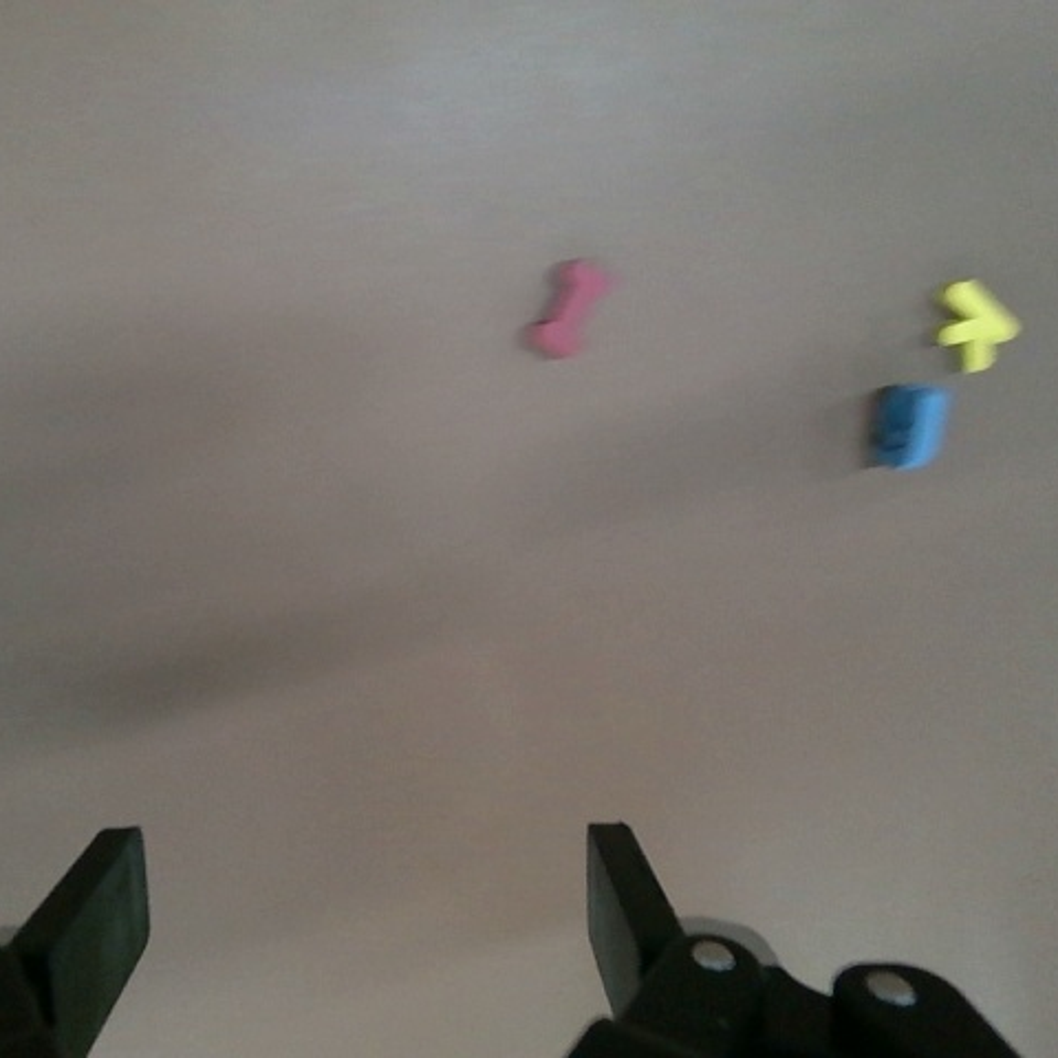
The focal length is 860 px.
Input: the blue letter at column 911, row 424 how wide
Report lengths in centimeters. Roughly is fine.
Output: 3 cm
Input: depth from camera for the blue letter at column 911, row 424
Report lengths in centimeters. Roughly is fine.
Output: 33 cm
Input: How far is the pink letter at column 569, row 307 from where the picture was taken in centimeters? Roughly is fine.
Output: 30 cm
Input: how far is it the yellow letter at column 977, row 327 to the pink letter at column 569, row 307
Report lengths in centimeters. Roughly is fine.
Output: 17 cm
